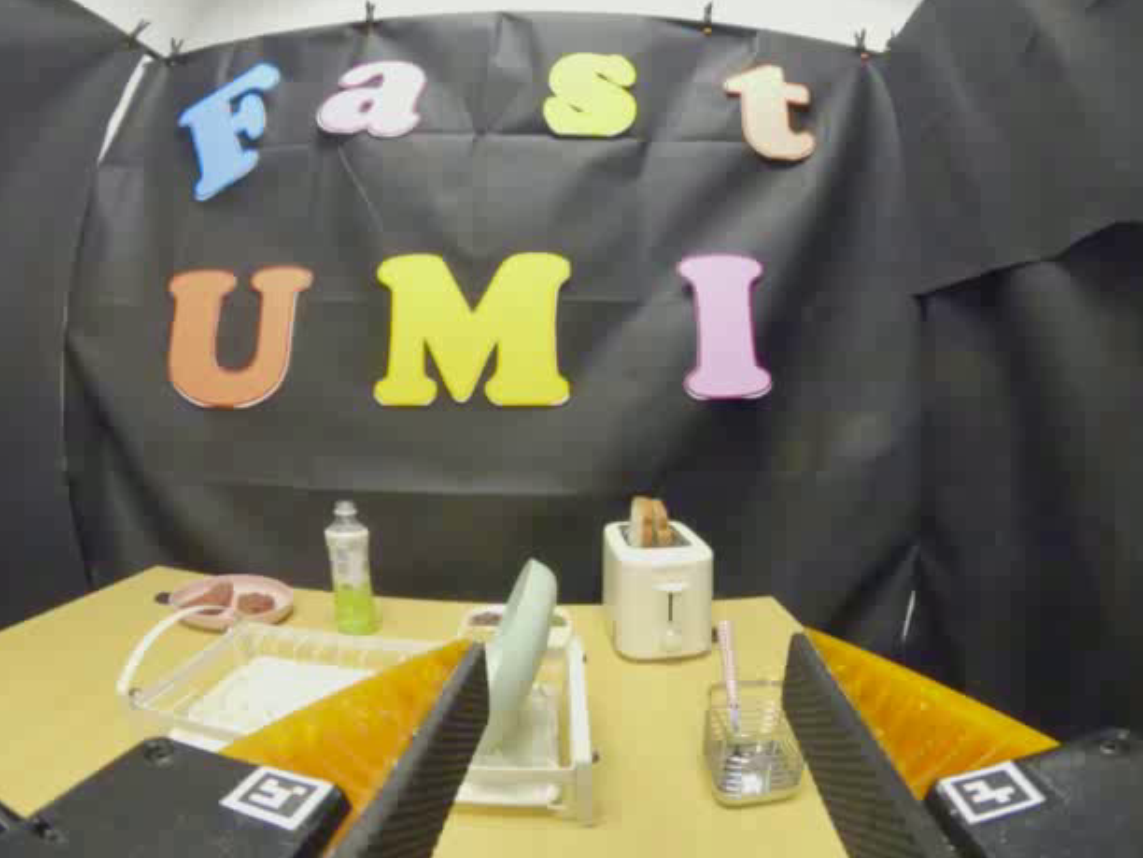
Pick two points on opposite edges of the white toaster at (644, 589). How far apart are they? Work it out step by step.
True span ≈ 13.2 cm
Opposite edges: (604, 589), (710, 589)
Span in pixels = 710 - 604 = 106 px
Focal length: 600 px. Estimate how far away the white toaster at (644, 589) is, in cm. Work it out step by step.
Depth = focal length · true span / span in pixels = 600 · 13.2 / 106 = 74.7 cm
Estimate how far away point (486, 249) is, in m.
1.034
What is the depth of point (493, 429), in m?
1.030
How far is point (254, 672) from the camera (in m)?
0.520
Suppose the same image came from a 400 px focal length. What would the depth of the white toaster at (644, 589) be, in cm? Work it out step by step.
Depth = focal length · true span / span in pixels = 400 · 13.2 / 106 = 49.8 cm
